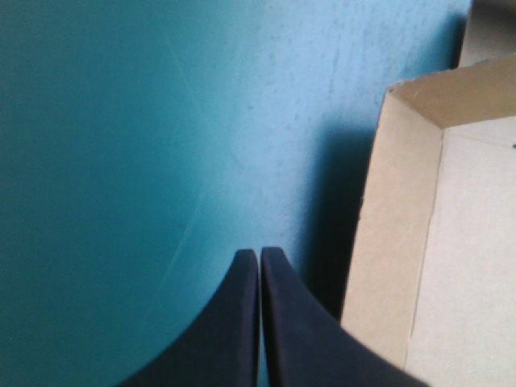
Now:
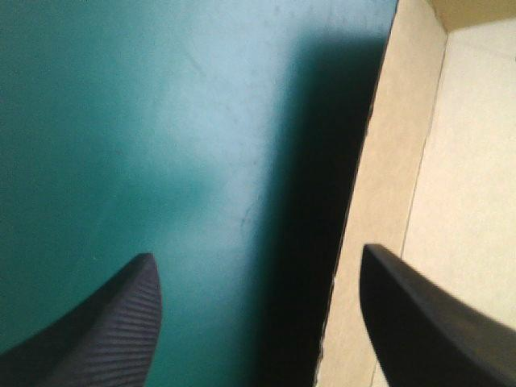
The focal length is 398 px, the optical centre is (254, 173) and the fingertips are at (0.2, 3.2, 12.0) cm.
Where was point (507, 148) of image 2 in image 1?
[506, 226]
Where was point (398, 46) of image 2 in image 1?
[385, 149]
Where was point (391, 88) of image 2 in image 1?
[382, 181]
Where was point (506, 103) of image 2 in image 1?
[506, 184]
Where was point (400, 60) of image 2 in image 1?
[389, 159]
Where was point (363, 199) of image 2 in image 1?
[362, 269]
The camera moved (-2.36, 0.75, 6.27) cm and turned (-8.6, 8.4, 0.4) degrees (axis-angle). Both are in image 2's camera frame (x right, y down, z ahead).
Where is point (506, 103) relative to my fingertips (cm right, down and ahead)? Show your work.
Same point in image 1: (506, 184)
Lens distortion: small
With the camera's turn undone = (506, 184) rotated by (8.6, -8.4, -0.4) degrees = (432, 124)
Disparity in x = 432 - 506 = -74 px
Pixels from centre = 432 - 254 = 178 px
Depth = (focal length * move right - pixels from centre * move ahead) / disparity = (398 * (-2.36) - 178 * 6.27) / (-74) = (-939.28 - 1116.06) / (-74) = -2055.34 / (-74) = 27.8 cm
Right of the camera ≈ 17.4 cm
Down from the camera ≈ -4.8 cm
Offset = (right, down, depth) - fingertips = (17.4, -4.8, 27.8) - (0.2, 3.2, 12.0) = (17.2, -8.0, 15.8) cm
Would closing now pinch that exact spot? no
